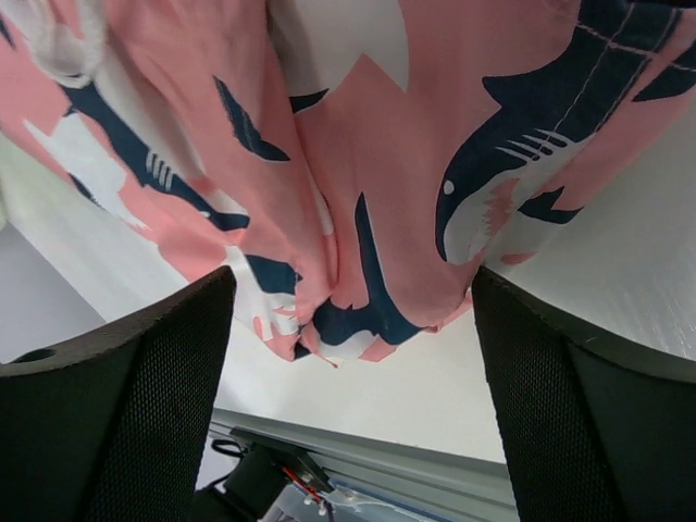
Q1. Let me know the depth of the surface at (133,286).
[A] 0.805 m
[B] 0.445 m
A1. B

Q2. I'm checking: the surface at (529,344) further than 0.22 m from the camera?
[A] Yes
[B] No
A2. B

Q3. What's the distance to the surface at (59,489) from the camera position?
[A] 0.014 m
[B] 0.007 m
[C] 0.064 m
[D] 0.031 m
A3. C

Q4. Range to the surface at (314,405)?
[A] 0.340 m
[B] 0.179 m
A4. A

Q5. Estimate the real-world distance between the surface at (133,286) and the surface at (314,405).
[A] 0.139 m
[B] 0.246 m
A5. B

